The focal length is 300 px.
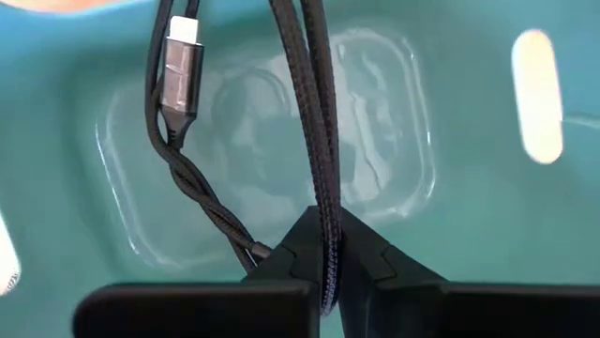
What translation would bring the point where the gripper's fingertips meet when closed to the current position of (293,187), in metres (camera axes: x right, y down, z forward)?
(-0.014, -0.004, 0.117)

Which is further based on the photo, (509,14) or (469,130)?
(469,130)

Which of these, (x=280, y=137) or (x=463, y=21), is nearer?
(x=463, y=21)

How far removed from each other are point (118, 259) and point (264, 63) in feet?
0.549

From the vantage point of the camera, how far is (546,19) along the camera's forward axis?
13.3 centimetres

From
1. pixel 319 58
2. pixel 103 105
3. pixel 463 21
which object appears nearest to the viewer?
pixel 319 58

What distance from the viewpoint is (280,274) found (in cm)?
6.1

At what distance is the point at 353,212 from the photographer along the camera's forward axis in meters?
0.231

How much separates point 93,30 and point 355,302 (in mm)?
176

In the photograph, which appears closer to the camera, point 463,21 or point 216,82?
point 463,21

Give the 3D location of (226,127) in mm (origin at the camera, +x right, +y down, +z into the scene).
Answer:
(-52, -29, 218)

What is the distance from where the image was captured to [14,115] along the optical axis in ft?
0.515

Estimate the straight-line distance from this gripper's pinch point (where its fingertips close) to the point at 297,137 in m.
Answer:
0.120

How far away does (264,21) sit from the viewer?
0.186 metres

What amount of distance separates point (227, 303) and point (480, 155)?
0.196 meters

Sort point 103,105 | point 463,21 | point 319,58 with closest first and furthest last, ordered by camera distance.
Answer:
point 319,58, point 463,21, point 103,105

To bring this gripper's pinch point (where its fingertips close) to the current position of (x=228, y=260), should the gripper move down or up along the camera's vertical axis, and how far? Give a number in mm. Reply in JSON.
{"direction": "down", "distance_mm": 50}

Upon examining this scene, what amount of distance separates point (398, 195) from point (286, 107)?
107 millimetres

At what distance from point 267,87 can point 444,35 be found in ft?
0.389

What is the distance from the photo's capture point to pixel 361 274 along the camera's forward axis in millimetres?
68

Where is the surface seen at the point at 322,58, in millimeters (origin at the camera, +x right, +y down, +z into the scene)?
(6, -29, 82)

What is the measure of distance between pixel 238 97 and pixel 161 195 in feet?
0.295

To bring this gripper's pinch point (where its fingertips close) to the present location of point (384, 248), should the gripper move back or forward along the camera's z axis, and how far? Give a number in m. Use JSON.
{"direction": "back", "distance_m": 0.036}

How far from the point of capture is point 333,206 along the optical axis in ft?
0.288

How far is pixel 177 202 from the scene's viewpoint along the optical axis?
0.220m

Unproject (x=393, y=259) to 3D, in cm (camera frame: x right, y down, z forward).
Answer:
(2.1, 2.0, 6.7)

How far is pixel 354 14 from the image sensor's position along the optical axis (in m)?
0.197
